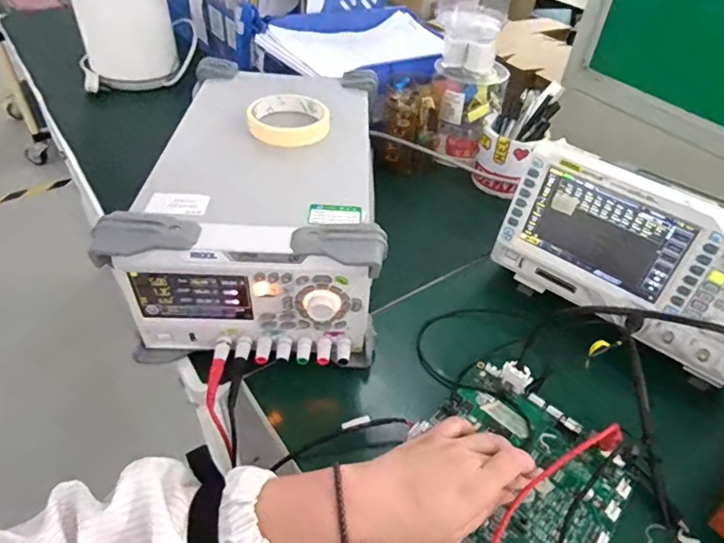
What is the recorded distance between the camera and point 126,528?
33.9 centimetres

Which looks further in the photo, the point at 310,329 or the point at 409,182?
the point at 409,182

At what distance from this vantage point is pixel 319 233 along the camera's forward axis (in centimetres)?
43.1

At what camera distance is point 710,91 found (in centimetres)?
140.3

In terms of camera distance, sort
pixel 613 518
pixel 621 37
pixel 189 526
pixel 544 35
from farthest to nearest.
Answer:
pixel 544 35
pixel 621 37
pixel 613 518
pixel 189 526

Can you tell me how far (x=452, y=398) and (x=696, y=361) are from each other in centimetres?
25.3

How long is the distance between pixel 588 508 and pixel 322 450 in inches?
9.31

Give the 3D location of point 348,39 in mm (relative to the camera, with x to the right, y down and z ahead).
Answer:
(-26, -481, 1028)

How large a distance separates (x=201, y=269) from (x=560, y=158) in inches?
14.78

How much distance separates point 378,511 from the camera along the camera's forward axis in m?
0.341

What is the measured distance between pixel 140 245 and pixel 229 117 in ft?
0.918

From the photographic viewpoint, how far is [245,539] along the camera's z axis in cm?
33.1

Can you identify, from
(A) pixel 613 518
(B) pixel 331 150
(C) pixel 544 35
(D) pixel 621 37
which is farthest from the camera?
(C) pixel 544 35

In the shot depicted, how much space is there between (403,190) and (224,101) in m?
0.303

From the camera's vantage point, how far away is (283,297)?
45.5 centimetres

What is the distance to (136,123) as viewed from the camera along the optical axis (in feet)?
3.594

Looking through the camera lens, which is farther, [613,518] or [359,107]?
[359,107]

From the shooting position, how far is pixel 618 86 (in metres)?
1.369

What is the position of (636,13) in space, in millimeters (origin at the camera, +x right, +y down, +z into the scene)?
(760, -717, 1317)

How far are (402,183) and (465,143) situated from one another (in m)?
0.130

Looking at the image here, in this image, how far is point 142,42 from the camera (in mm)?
1164

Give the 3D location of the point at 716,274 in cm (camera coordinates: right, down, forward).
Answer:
(34.1, 0.3, 45.1)

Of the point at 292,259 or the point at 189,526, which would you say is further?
the point at 292,259
